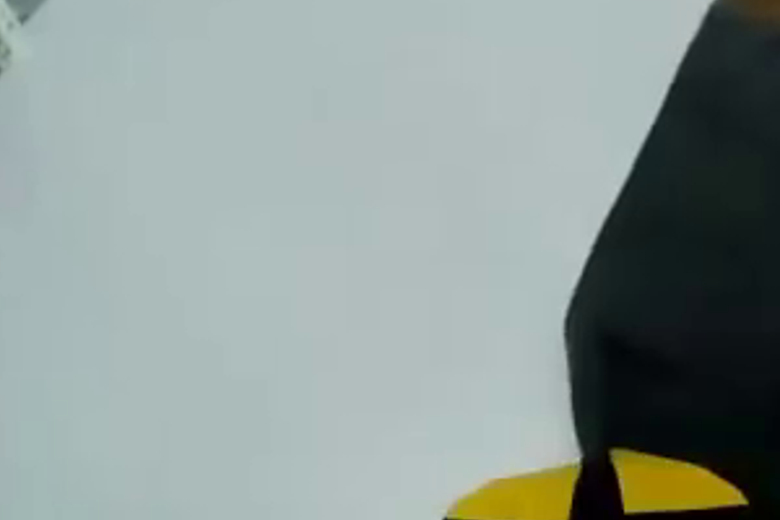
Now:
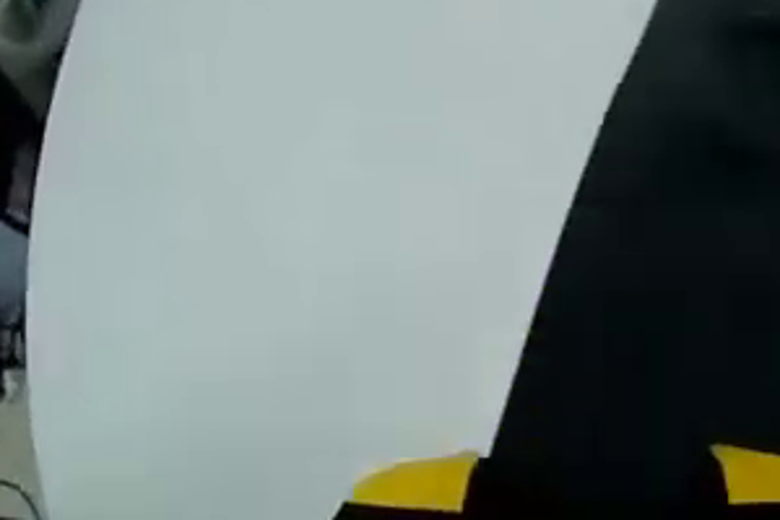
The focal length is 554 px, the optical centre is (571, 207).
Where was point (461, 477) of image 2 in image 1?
on the gripper
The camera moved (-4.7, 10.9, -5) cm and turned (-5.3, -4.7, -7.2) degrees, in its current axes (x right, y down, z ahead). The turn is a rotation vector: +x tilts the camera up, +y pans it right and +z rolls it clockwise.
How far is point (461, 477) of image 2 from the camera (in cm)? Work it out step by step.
In image 1: it moves with the camera, so can't triangulate
Estimated depth ≈ 8.9 cm
